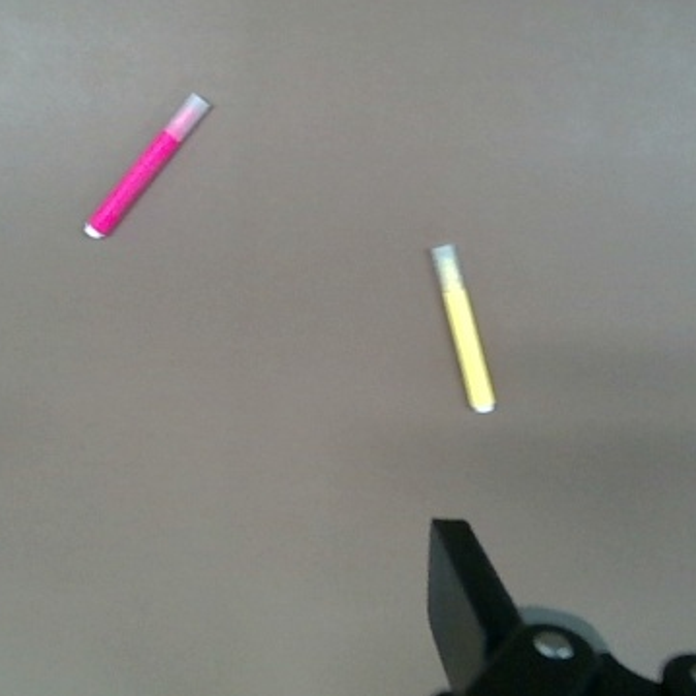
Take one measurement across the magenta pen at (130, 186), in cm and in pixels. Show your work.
Actual size ≈ 13.2 cm
Edges: (91, 236), (200, 99)
Size in the image = √((200 - 91)² + (236 - 99)²) = 175 px
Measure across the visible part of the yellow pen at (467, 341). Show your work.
Actual size ≈ 13.3 cm
Edges: (443, 245), (485, 412)
Size in the image = √((485 - 443)² + (412 - 245)²) = 172 px
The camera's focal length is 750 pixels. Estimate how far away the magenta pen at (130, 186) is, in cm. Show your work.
Depth = focal length · actual size / size in the image = 750 · 13.2 / 175 = 56.6 cm
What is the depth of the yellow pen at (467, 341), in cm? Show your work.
Depth = focal length · actual size / size in the image = 750 · 13.3 / 172 = 58.0 cm
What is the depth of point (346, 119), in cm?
56.2
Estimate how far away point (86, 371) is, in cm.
59.2
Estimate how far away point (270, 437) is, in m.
0.592
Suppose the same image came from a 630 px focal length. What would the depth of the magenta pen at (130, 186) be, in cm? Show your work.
Depth = focal length · actual size / size in the image = 630 · 13.2 / 175 = 47.5 cm
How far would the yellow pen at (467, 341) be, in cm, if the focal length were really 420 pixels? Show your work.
Depth = focal length · actual size / size in the image = 420 · 13.3 / 172 = 32.5 cm
